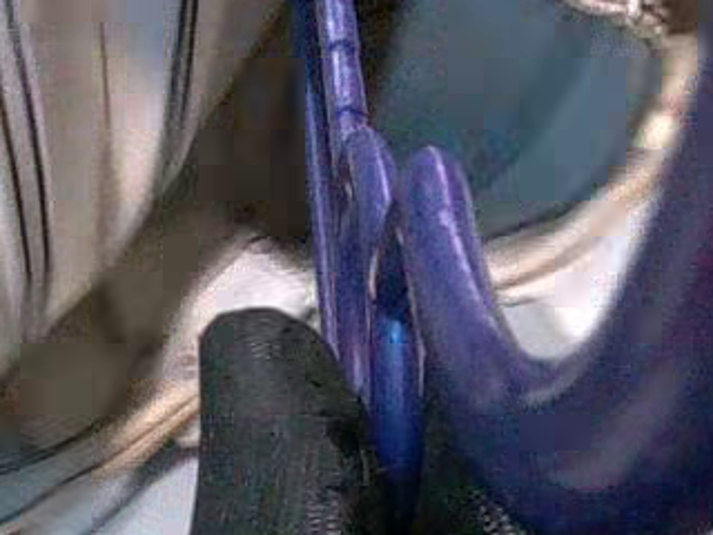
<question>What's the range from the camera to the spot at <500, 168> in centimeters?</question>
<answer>Roughly 25.5 cm from the viewpoint.</answer>
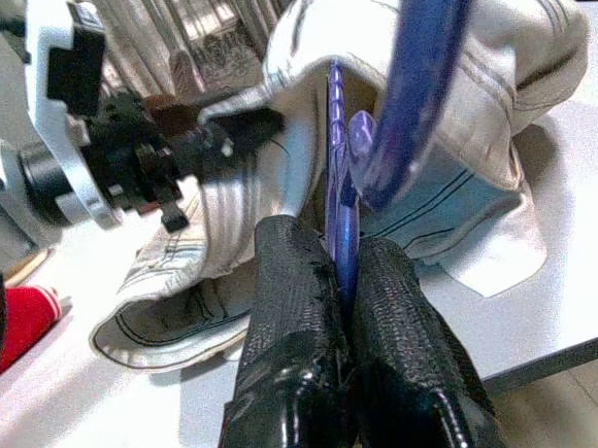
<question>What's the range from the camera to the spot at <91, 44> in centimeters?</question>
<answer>Roughly 18.2 cm from the viewpoint.</answer>
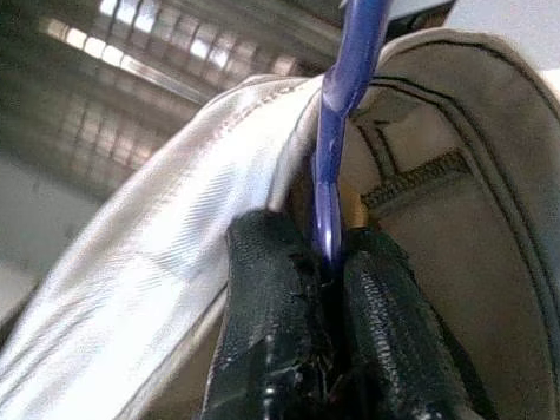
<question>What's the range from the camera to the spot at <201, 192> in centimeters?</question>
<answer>Roughly 11.1 cm from the viewpoint.</answer>
